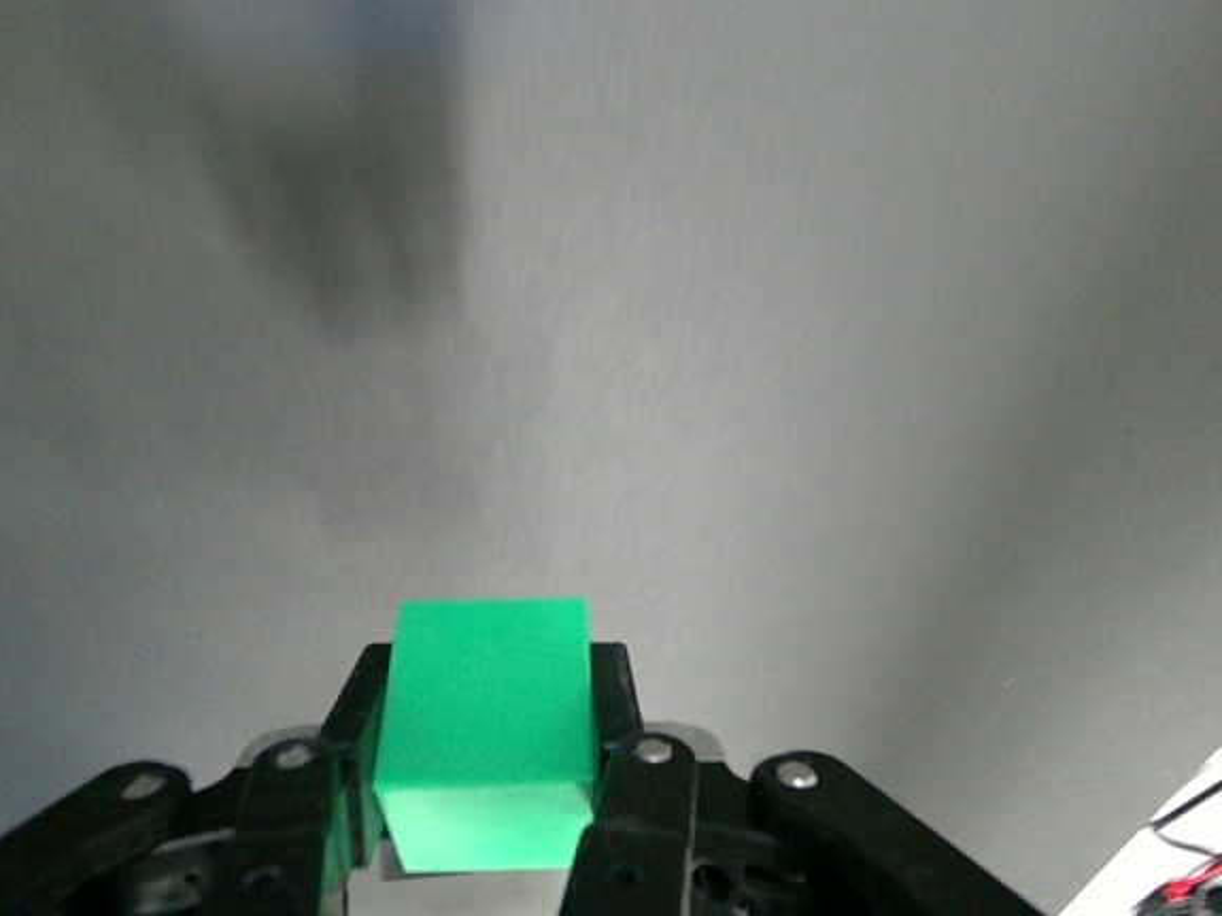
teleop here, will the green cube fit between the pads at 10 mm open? no
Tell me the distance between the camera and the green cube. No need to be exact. around 123 mm
